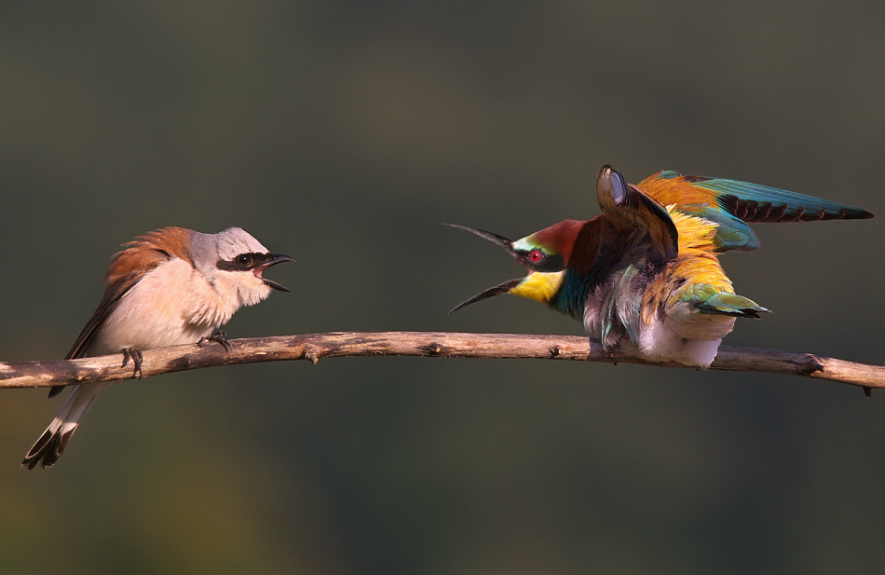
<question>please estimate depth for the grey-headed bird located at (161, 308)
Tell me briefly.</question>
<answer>20.8 inches.</answer>
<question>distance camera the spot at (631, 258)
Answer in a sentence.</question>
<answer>I'd estimate 20.1 inches.</answer>
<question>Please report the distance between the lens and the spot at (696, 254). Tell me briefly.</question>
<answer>19.3 inches from the camera.</answer>
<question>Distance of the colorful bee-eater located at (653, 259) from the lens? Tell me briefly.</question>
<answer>Around 19.7 inches.</answer>
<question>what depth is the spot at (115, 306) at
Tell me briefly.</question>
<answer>About 21.2 inches from the camera.</answer>
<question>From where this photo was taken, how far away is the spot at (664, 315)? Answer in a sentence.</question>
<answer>I'd say 18.7 inches.</answer>
